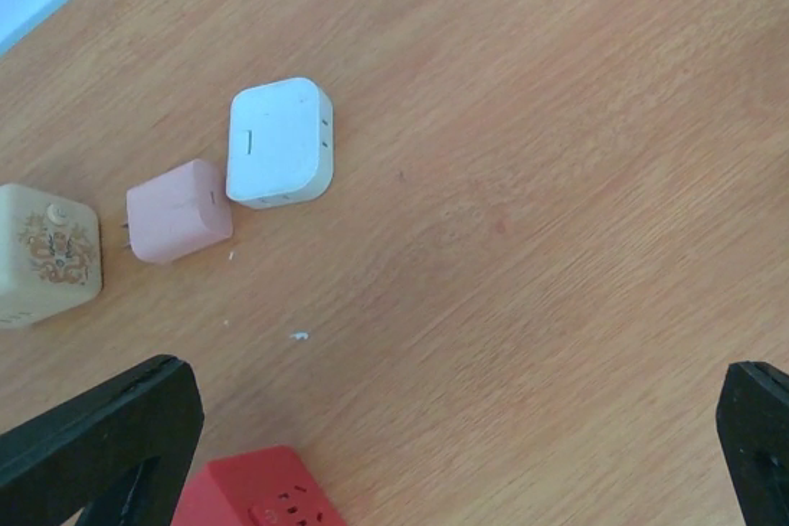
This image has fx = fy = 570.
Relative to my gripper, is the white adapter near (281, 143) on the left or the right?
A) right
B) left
B) left
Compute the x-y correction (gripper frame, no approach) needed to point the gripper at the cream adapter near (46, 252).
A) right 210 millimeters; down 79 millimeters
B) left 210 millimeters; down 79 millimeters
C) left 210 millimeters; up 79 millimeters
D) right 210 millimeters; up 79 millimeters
B) left 210 millimeters; down 79 millimeters
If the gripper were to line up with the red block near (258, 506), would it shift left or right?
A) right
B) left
B) left
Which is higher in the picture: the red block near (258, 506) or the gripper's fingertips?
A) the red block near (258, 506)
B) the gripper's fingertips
B) the gripper's fingertips
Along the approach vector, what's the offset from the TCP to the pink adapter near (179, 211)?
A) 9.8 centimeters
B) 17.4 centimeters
B) 17.4 centimeters
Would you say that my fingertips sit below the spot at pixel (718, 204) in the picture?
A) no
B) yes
B) yes
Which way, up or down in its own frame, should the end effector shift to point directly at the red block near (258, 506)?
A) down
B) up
A) down
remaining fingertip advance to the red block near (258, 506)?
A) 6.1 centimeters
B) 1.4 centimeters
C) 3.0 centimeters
A) 6.1 centimeters
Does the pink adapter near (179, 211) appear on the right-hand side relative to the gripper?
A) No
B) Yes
A) No
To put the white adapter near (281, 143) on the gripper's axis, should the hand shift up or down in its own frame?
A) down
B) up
A) down
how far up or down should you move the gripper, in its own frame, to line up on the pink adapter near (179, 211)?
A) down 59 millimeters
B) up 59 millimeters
A) down 59 millimeters
